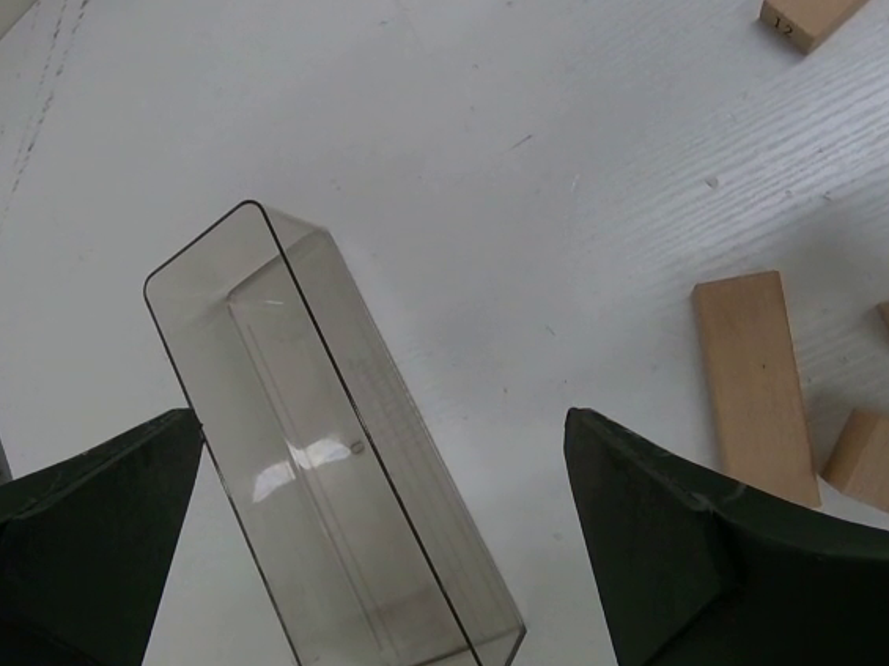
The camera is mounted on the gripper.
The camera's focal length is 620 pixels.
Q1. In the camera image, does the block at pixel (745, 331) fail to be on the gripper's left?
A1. yes

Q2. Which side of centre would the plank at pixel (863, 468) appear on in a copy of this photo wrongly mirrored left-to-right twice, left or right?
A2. right

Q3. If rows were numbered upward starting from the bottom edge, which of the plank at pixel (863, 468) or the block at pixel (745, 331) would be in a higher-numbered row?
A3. the block

